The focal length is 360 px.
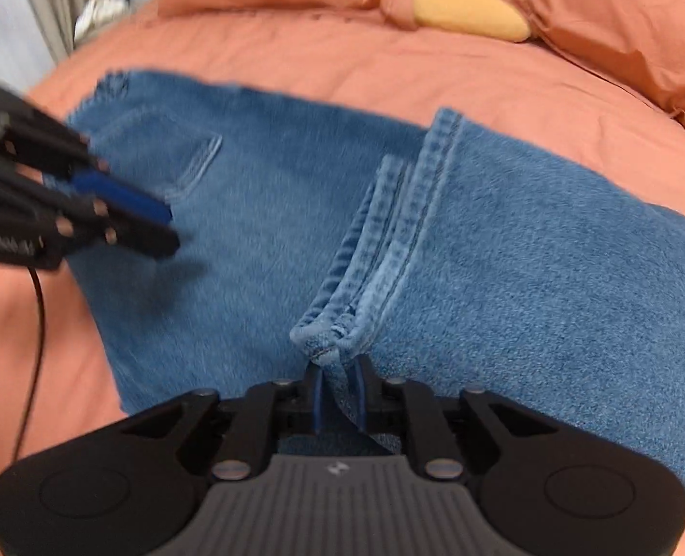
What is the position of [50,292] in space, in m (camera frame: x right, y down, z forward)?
(-0.240, 0.012, 0.223)

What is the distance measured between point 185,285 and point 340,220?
0.329ft

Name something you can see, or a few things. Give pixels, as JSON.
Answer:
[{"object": "hems", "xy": [329, 335]}]

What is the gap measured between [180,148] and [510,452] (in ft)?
0.960

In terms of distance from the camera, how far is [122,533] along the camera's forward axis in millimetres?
35

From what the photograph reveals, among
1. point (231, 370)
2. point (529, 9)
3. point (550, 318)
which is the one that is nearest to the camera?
point (550, 318)

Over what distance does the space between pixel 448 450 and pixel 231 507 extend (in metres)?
0.040

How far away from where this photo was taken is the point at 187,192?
9.41 inches

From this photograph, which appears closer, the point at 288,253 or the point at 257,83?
the point at 288,253

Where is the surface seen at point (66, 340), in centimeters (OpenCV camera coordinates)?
(-19.9, 4.5, 20.0)

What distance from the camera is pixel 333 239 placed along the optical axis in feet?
0.679

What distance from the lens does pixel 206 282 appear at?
198 millimetres

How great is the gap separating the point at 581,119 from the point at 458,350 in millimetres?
324

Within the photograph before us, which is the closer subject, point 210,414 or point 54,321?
point 210,414

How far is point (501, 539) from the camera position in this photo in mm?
37

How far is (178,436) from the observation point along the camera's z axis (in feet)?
0.206

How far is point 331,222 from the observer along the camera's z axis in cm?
21.3

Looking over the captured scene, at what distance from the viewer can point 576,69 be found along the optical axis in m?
0.358
